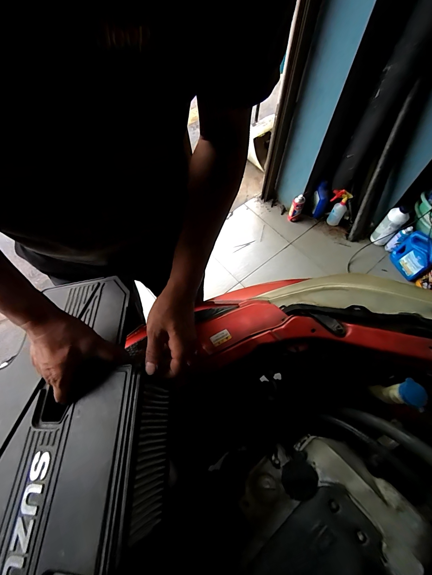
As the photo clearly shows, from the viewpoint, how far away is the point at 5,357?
1293 mm

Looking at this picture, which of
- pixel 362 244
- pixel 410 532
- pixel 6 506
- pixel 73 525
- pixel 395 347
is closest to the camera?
pixel 73 525

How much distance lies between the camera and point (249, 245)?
61.28 inches

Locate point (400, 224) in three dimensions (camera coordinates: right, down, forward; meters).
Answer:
(0.884, -0.304, 1.286)

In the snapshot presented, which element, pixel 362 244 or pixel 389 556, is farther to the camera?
pixel 362 244

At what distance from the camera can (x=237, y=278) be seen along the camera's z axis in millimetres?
1458

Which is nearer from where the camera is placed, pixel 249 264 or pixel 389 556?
pixel 389 556

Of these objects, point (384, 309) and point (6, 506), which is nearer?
point (6, 506)

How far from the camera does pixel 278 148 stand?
4.339ft

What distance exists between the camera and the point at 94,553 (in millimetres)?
292

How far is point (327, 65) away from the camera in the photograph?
37.56 inches

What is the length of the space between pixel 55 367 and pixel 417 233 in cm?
146.5

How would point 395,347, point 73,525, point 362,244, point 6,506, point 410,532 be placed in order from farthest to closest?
point 362,244
point 395,347
point 410,532
point 6,506
point 73,525

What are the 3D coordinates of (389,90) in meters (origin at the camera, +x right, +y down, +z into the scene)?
(0.623, -0.710, 0.964)

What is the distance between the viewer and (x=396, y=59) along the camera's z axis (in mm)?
869

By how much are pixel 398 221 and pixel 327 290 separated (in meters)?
0.99

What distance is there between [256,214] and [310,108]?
2.003ft

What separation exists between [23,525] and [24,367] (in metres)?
0.20

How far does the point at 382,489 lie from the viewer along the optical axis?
16.56 inches

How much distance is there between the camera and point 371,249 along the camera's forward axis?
1433mm

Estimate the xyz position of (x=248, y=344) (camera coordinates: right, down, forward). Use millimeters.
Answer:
(65, 114, 533)

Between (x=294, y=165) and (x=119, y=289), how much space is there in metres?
1.23

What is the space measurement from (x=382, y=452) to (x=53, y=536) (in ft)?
1.59
